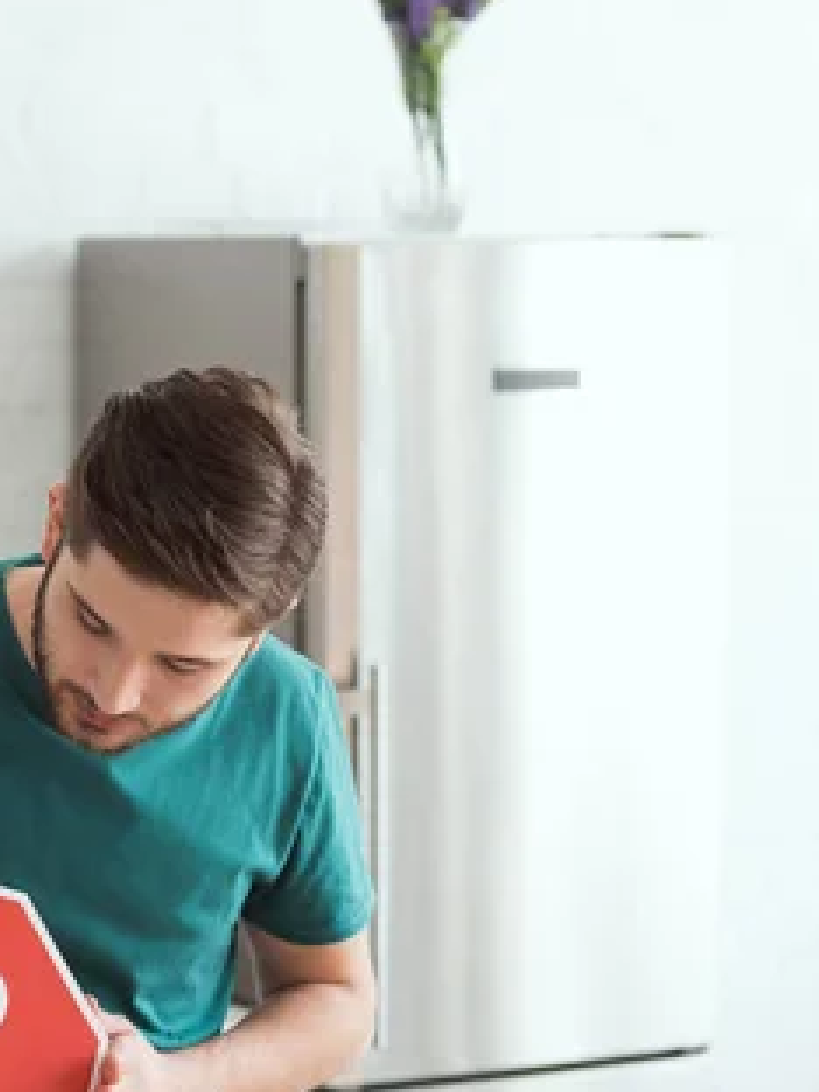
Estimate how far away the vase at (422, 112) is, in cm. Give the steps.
Opposite edges: (433, 24), (436, 234)
True size ≈ 22.7 cm
Size in pixels = √((436 - 433)² + (234 - 24)²) = 210 px
Focal length ≈ 4640 px
Depth = focal length · true size / size in pixels = 4640 · 22.7 / 210 = 501.6 cm
